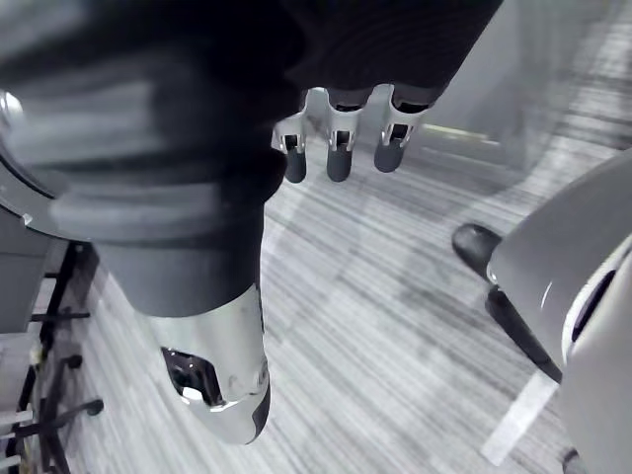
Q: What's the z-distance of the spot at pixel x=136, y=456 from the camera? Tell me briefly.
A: 1117 millimeters, roughly.
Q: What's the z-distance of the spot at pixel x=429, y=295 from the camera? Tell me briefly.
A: 585 millimeters, roughly.
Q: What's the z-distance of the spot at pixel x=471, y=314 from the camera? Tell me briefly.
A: 545 millimeters, roughly.
